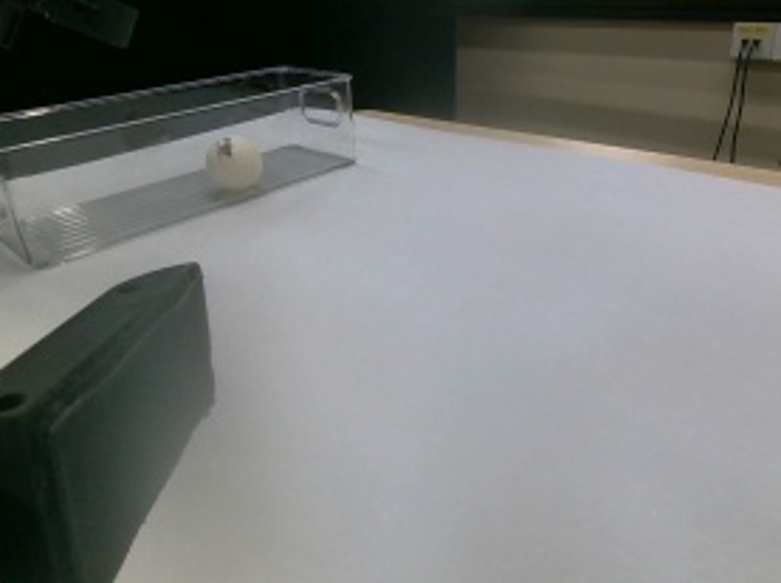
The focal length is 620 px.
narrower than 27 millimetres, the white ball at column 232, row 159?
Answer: no
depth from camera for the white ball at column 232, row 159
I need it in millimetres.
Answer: 423
